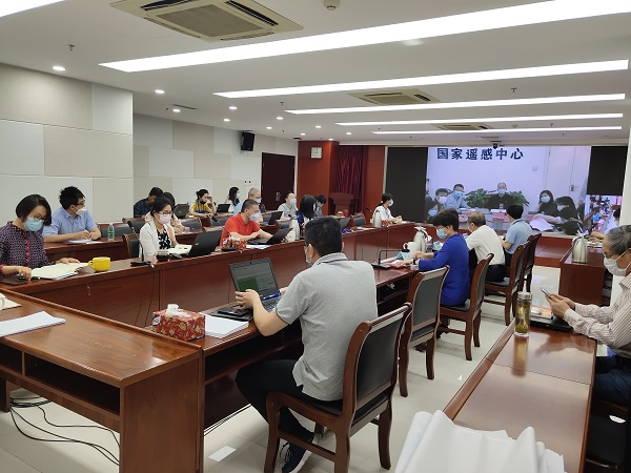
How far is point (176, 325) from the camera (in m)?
2.33
